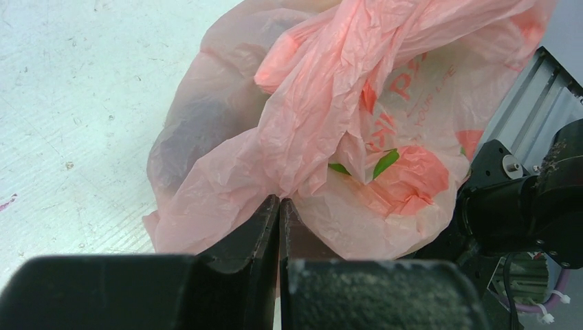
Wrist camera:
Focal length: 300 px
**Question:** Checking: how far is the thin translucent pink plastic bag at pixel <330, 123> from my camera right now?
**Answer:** Approx. 12.6 centimeters

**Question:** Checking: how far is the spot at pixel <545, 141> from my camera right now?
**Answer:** Approx. 37.3 centimeters

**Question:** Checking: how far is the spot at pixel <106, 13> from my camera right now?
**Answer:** Approx. 23.8 centimeters

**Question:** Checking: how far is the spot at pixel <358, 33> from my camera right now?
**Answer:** Approx. 12.2 centimeters

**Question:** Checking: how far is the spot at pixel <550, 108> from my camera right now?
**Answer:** Approx. 39.7 centimeters

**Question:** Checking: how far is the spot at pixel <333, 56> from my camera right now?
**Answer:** Approx. 12.3 centimeters

